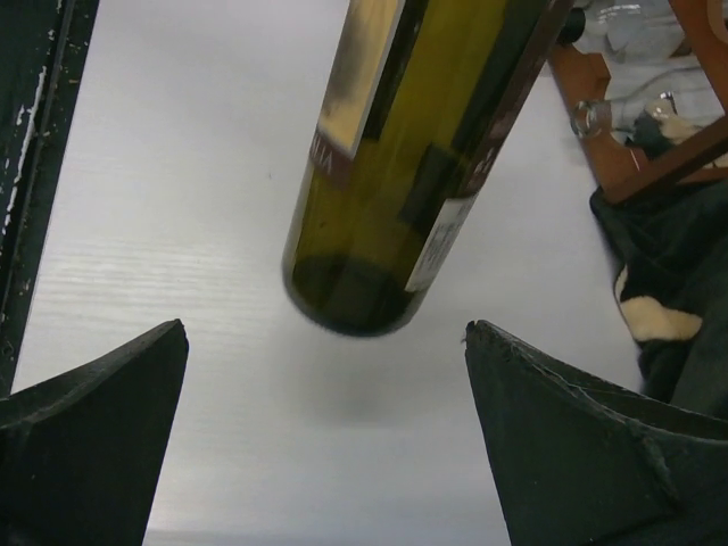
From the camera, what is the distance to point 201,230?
0.337 m

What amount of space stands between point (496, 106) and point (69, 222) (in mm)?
283

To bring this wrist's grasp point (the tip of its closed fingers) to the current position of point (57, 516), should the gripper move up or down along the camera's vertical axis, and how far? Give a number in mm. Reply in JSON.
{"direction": "down", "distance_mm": 22}

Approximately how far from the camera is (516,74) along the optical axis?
164 millimetres

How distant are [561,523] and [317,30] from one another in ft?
1.397

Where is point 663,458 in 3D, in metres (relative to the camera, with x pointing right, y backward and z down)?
(0.038, -0.064, 0.024)

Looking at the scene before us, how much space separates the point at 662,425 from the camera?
0.073 metres

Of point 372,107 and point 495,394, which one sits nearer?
point 495,394

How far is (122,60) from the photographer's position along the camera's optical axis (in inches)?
14.32

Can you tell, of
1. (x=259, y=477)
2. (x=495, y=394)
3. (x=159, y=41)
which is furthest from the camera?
(x=159, y=41)

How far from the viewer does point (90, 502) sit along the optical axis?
0.282ft

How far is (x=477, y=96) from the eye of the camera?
6.48 inches

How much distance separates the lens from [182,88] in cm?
37.0

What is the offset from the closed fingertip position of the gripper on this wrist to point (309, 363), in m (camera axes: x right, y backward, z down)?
(-0.025, -0.179, 0.043)

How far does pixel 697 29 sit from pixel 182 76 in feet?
1.209

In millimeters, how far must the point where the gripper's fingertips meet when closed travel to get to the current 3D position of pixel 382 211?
61

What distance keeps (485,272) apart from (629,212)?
0.480 feet

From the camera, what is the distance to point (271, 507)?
0.293 metres

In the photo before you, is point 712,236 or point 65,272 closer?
point 65,272

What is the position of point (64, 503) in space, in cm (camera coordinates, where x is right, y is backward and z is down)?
(-5.0, -7.7, 3.8)

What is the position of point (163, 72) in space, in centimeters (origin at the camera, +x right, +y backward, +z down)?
(-15.6, -37.0, -15.6)

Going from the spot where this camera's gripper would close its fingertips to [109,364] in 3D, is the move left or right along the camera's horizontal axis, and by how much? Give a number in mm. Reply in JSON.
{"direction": "left", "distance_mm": 42}

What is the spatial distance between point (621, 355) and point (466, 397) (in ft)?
0.455

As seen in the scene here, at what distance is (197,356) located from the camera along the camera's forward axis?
0.309 metres

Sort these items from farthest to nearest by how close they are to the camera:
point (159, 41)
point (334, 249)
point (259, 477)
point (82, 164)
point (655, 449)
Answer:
point (159, 41) → point (82, 164) → point (259, 477) → point (334, 249) → point (655, 449)

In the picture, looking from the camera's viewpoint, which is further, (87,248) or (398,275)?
(87,248)

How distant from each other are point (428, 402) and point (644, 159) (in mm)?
266
